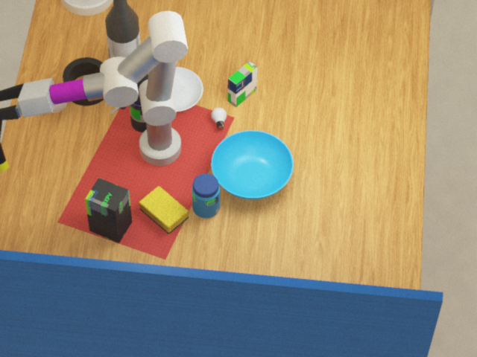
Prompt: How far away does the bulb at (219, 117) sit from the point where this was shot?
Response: 3.20 m.

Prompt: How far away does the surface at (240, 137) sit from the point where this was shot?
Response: 3.15 m.

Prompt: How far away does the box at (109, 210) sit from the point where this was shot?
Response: 2.94 m.

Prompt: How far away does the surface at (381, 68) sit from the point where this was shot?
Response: 3.32 m.

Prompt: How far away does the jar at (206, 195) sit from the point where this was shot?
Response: 3.00 m.

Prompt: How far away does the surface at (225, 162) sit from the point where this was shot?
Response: 3.14 m.

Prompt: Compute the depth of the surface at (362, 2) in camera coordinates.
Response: 3.44 m.

